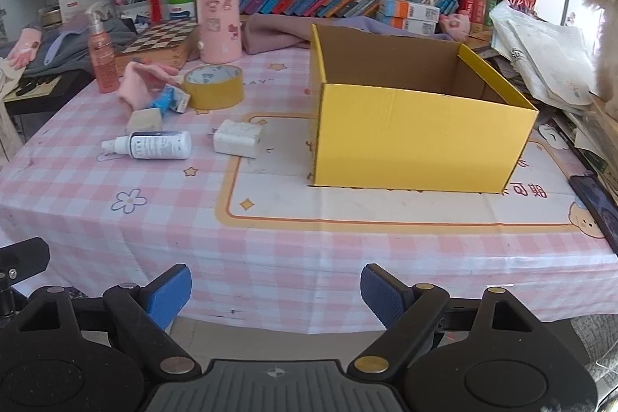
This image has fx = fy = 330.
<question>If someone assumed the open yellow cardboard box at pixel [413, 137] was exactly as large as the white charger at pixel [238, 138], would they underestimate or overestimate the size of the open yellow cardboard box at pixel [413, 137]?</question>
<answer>underestimate</answer>
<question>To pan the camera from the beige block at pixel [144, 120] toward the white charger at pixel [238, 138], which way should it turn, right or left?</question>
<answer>right</answer>
